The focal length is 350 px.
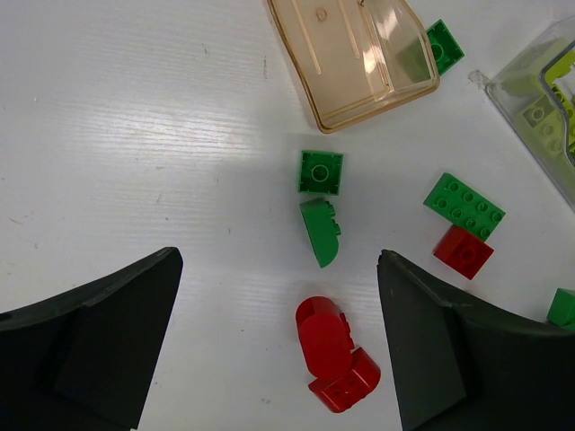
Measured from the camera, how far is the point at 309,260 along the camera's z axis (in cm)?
30.3

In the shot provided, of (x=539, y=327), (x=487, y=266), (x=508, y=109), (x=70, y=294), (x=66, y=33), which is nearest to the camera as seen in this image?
(x=539, y=327)

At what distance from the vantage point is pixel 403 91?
0.26 metres

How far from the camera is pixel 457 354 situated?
7.2 cm

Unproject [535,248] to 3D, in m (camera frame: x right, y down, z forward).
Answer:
(0.223, 0.026, 0.314)

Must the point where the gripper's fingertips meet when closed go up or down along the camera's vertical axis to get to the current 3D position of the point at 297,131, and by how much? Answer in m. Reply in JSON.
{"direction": "up", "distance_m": 0.085}

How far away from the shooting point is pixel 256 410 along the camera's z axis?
335 millimetres

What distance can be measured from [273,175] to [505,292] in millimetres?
238

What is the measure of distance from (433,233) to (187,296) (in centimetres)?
22.0

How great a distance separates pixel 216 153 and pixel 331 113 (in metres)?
0.10

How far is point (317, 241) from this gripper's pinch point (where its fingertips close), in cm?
12.1

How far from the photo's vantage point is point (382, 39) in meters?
0.27

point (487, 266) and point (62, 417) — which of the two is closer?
point (62, 417)

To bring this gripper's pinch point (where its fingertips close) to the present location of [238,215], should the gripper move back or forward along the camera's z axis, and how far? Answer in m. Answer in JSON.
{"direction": "forward", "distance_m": 0.141}

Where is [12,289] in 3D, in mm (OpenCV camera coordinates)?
(-232, 60, 294)

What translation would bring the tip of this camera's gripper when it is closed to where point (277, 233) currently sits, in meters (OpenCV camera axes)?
(-0.003, -0.004, 0.147)

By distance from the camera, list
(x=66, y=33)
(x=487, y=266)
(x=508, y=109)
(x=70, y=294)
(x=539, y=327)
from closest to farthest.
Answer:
1. (x=539, y=327)
2. (x=70, y=294)
3. (x=66, y=33)
4. (x=508, y=109)
5. (x=487, y=266)

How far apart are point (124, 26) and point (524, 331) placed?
29.8cm

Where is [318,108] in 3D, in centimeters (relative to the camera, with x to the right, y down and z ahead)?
(2.4, -8.6, 27.5)

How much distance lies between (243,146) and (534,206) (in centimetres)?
25.5

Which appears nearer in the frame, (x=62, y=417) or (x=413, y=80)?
(x=62, y=417)

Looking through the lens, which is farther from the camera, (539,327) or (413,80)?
(413,80)

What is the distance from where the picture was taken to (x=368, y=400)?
341 millimetres

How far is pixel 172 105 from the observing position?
268 millimetres

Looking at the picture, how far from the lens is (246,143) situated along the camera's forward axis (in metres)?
0.28

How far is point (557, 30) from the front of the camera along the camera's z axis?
272 millimetres

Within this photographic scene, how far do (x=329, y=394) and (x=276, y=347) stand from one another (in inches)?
2.46
